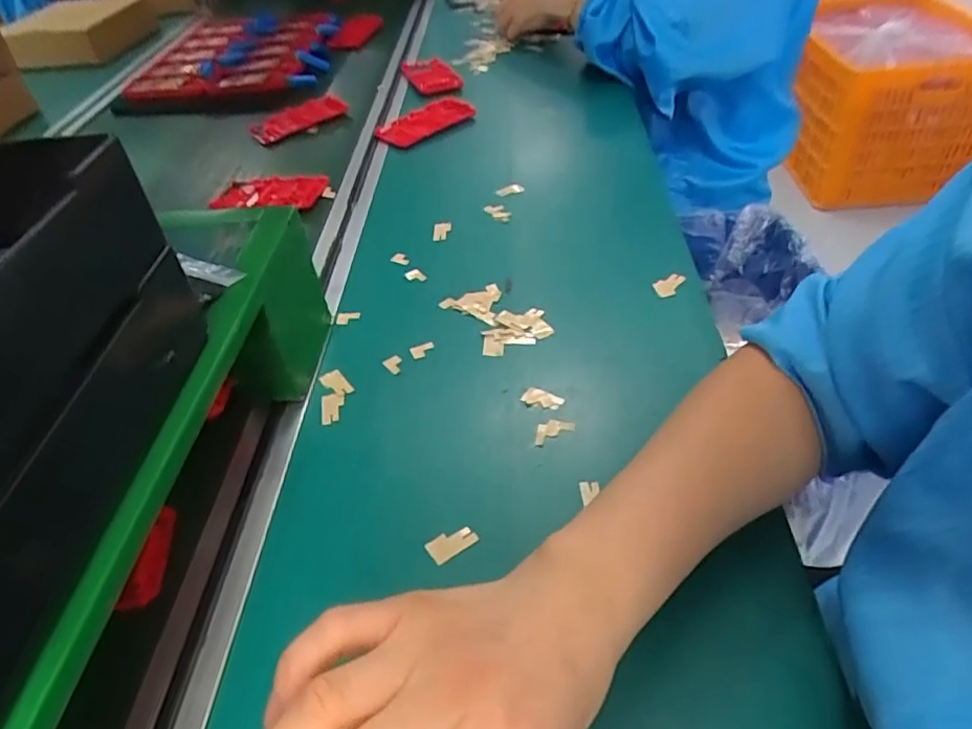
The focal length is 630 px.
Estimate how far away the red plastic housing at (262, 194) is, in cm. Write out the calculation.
Endpoints: (220, 193), (324, 192)
Physical span ~ 11.4 cm
Span in pixels = sqrt((324 - 220)**2 + (193 - 192)**2) = 104 px
Distance = focal length * physical span / span in pixels = 630 * 11.4 / 104 = 69.1 cm
